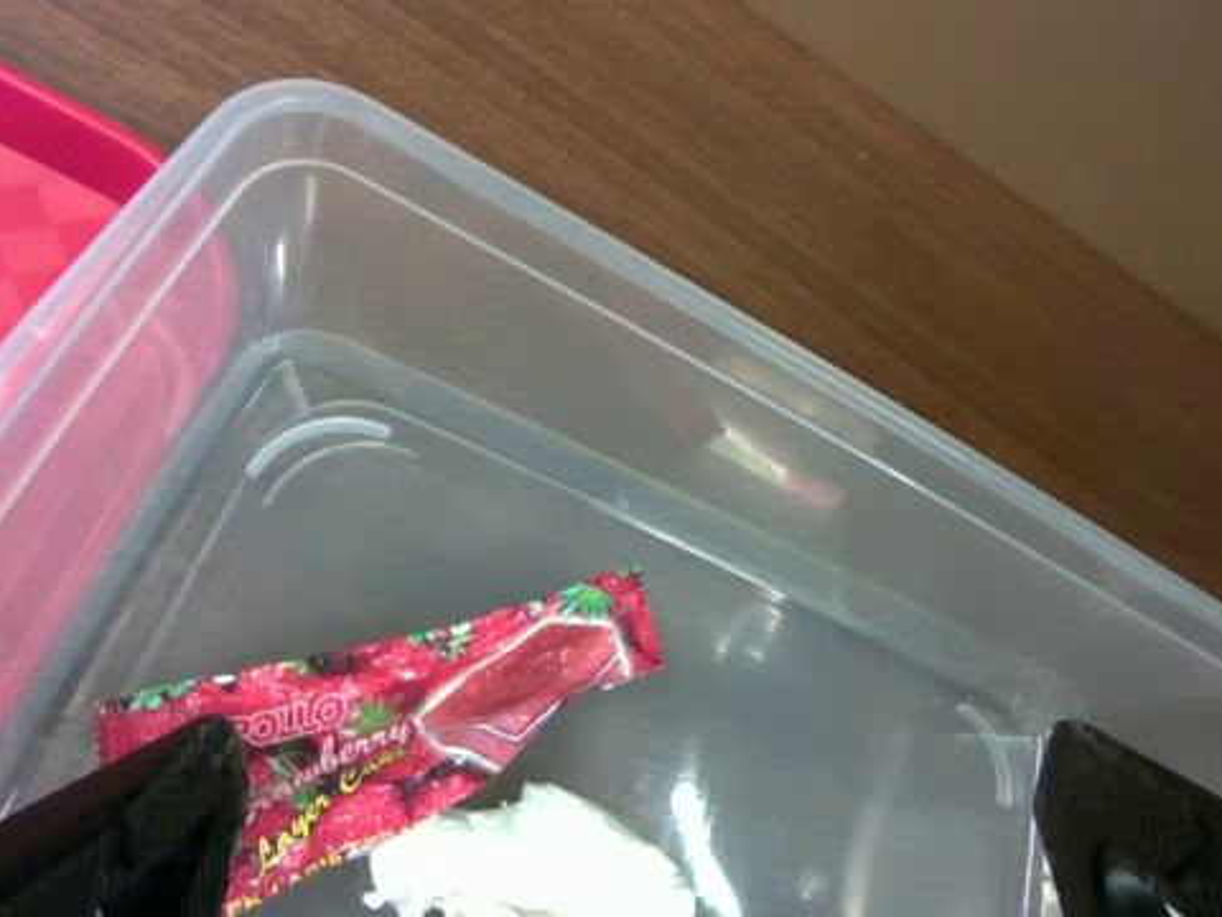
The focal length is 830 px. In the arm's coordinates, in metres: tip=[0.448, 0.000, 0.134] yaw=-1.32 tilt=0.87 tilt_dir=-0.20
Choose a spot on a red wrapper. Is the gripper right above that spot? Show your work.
Red wrapper: at (380, 724)
Spot straight below the gripper: (420, 745)
Error right in the image ≈ -0.009 m
Error up in the image ≈ 0.004 m
Image right, in the arm's axes = (cos(yaw), sin(yaw)) = (cos(-1.32), sin(-1.32)) = (0.248, -0.969)
Image up, in the arm's axes = (-sin(yaw), cos(yaw)) = (0.969, 0.248)
Move = error right · image right + error up · image up = -0.009 · (0.248, -0.969) + 0.004 · (0.969, 0.248) = (0.002, 0.010) m
Target = tip + move = (0.448, 0.000) + (0.002, 0.010) = (0.450, 0.010) m
Distance to move = √(0.002² + 0.010²) = 0.010 m
Lined up (within 0.02 m)? 0.010 < 0.02, so yes
